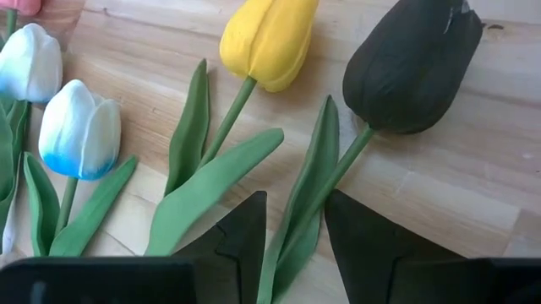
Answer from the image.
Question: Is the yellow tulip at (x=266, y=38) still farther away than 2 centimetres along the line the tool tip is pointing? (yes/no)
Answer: no

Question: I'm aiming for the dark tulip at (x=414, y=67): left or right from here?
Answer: That's right.

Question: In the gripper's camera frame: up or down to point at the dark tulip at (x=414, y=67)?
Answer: Camera frame says up.

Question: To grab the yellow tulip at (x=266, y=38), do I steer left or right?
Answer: Looks like left.

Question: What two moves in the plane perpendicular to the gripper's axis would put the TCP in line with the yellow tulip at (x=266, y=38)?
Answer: You'd move 1.2 centimetres to the left and 6.0 centimetres up.

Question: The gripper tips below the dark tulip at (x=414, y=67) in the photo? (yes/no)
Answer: Yes.

